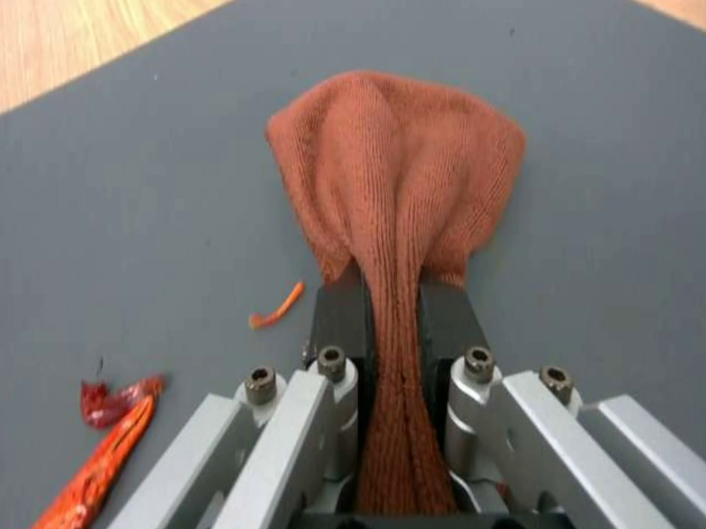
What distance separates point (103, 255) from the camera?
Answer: 0.183 m.
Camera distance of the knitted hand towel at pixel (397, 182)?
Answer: 0.136 m.
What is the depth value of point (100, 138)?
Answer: 0.228 m.
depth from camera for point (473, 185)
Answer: 0.149 m.
